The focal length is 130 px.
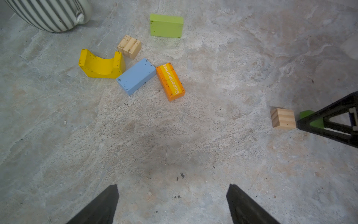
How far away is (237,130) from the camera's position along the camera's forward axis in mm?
212

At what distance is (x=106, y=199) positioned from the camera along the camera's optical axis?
0.076m

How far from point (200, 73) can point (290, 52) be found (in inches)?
8.52

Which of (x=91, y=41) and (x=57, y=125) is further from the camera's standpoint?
(x=91, y=41)

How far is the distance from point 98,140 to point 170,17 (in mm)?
233

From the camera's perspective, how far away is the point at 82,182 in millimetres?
168

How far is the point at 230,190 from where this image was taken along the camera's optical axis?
0.090 m

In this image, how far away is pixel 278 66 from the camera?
0.260m

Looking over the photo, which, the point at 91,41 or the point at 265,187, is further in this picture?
the point at 91,41

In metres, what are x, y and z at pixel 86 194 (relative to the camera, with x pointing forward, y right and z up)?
(0.165, -0.114, -0.092)

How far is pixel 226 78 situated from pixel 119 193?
9.88 inches

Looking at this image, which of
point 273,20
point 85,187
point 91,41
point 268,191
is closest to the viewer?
point 85,187

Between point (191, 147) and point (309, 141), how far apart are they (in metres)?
0.213

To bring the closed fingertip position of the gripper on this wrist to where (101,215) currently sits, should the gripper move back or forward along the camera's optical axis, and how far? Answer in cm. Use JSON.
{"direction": "back", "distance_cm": 2.4}

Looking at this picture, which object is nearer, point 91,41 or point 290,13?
point 91,41

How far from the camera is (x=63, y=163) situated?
0.172 meters

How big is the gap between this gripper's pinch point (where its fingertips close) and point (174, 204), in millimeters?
97

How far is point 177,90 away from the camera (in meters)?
0.205

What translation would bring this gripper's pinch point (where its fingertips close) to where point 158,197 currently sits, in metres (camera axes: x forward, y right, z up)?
(0.078, -0.018, -0.049)

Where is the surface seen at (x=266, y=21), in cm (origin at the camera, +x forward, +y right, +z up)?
(29.5, 22.2, 21.6)

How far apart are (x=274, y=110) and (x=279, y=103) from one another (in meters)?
0.028

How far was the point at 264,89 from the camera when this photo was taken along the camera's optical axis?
241 mm

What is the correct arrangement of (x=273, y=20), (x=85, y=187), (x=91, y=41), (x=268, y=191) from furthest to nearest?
(x=273, y=20)
(x=91, y=41)
(x=268, y=191)
(x=85, y=187)

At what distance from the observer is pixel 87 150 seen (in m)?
0.180

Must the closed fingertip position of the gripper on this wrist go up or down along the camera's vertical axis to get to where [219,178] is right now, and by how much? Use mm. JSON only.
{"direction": "down", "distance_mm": 31}

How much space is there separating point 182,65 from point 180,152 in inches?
5.94

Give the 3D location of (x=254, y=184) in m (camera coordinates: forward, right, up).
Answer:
(0.190, 0.123, -0.092)
